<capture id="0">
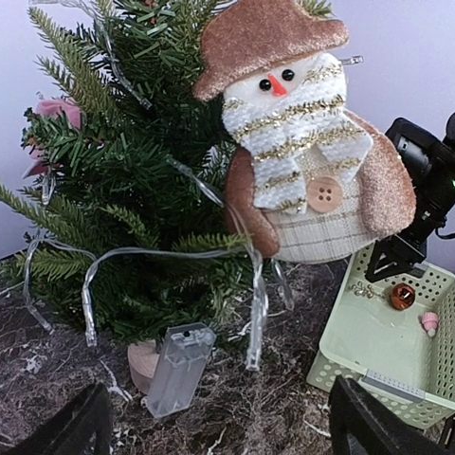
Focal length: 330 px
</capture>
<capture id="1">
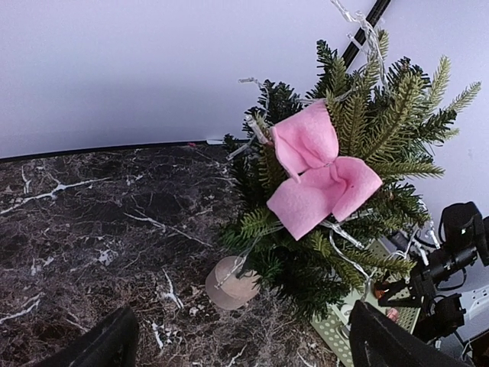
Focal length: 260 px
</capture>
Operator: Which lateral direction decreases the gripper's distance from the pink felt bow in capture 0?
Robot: left
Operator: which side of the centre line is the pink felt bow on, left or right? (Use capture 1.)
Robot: right
